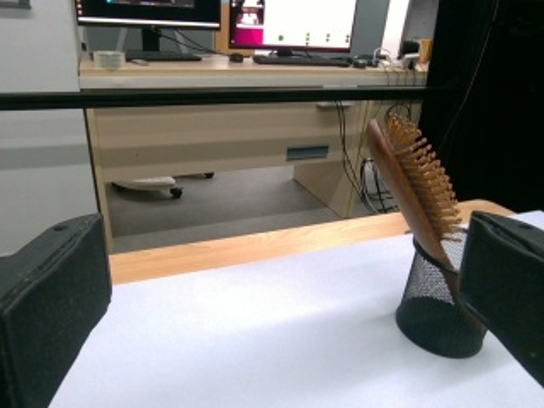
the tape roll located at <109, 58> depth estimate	1.20 m
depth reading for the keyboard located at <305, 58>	1.73 m
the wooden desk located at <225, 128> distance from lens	1.47 m
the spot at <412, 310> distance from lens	0.37 m
